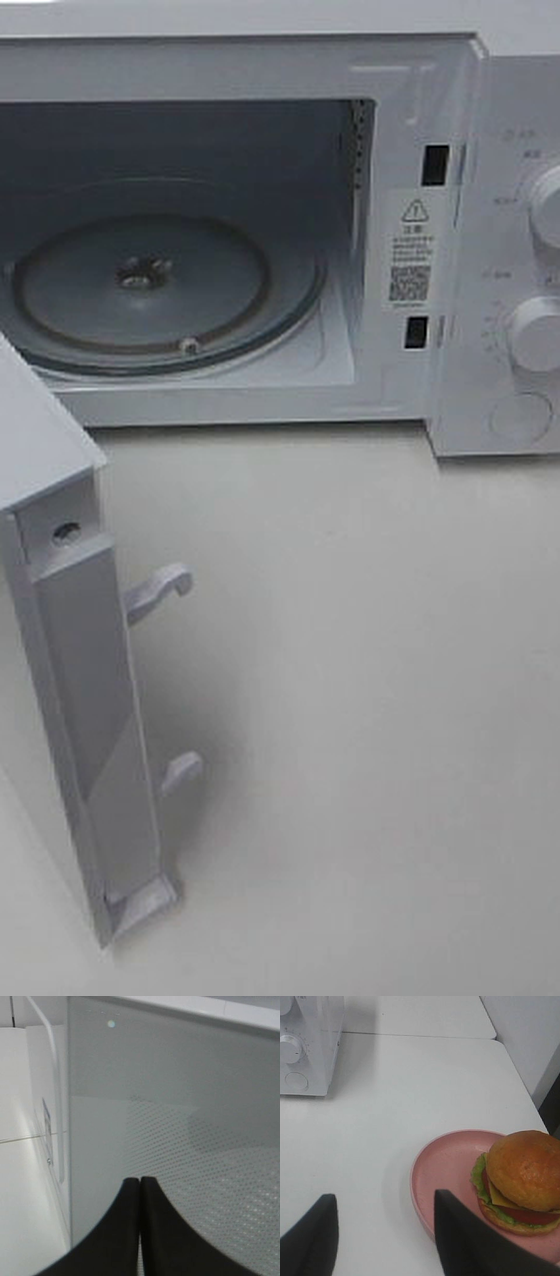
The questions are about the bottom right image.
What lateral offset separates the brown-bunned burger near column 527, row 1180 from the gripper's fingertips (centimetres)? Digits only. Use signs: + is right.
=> 15.3
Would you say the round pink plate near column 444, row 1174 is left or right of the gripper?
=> right
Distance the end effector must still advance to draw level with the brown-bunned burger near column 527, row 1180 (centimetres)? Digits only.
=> 17.7
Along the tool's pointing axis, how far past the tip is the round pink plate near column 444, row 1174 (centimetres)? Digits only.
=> 27.2
